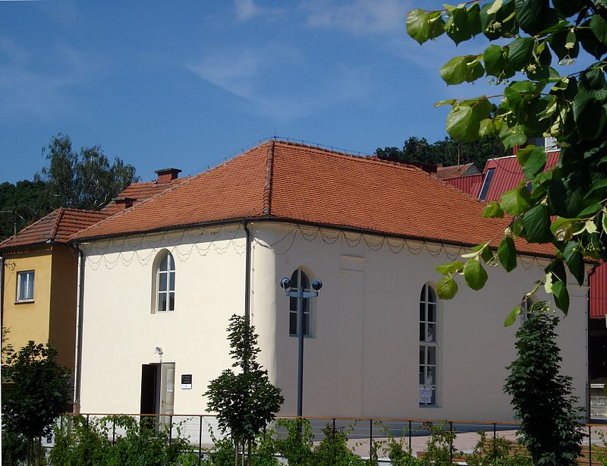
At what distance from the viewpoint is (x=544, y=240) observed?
11.7ft

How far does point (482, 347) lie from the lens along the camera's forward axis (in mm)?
31625

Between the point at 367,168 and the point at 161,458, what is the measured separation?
15.4 metres

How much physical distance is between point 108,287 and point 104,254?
1.12 meters

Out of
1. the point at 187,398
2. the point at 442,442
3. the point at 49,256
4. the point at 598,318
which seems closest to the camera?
the point at 442,442

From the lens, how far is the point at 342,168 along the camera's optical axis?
32531mm

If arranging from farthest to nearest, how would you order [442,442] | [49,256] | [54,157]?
1. [54,157]
2. [49,256]
3. [442,442]

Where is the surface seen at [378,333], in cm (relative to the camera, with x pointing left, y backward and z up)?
(-223, -2902, -300)

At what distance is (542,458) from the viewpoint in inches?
610

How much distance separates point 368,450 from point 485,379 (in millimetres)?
10019

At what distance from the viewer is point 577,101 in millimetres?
3377

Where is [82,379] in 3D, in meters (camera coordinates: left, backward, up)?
(7.11, -31.23, -4.72)

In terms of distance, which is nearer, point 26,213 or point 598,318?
point 598,318

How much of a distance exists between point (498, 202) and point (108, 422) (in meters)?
20.5

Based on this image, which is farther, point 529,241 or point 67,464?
point 67,464

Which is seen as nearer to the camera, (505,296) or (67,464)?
(67,464)

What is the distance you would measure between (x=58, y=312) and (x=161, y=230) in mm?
5981

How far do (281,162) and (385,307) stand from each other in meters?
5.68

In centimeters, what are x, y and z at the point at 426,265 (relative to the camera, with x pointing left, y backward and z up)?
(-388, -3056, -101)

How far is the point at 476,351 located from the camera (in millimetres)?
31469

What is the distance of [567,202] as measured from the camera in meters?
3.46

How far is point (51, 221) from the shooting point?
3466 cm

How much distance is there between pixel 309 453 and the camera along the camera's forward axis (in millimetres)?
19031
